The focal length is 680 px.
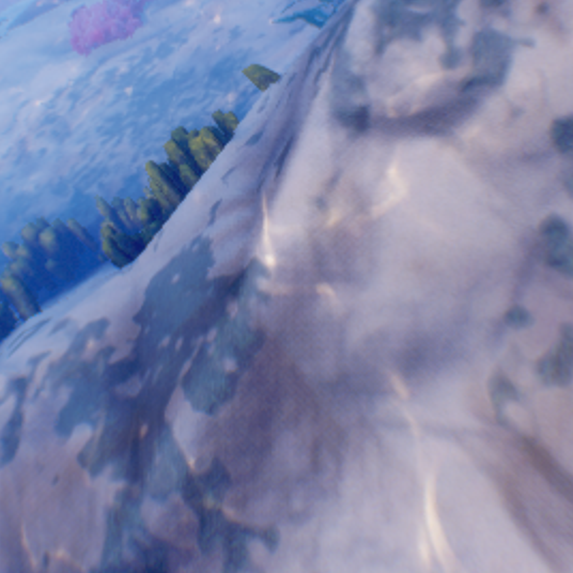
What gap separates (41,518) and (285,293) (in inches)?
57.8

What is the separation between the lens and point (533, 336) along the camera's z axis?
7.44 ft

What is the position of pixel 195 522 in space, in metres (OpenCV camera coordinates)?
(-0.34, 0.79, 2.60)

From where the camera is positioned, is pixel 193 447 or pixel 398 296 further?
pixel 193 447

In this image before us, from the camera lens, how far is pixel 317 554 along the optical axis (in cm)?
249

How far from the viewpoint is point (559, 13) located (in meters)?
2.23

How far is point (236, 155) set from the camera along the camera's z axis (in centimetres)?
366

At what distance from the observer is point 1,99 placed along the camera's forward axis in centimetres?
1154

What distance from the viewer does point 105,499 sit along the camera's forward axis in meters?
2.80

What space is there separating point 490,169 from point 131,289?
1.99m

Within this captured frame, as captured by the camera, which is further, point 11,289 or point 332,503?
point 11,289

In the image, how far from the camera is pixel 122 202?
7.76 m

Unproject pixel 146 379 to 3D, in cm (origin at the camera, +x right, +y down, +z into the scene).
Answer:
(-62, 38, 305)

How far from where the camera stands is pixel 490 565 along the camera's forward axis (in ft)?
7.62

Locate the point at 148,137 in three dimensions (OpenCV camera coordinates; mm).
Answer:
(-1944, -2093, 9261)

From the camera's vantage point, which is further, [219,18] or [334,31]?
[219,18]

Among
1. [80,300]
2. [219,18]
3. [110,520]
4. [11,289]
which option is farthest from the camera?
[219,18]

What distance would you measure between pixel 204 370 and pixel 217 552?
23.3 inches

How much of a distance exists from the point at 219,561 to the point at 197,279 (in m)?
1.08

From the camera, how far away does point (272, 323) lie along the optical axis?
257cm

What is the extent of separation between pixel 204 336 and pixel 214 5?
933cm

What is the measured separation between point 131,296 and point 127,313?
0.38 ft

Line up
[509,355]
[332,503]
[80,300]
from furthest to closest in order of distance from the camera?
[80,300] → [332,503] → [509,355]
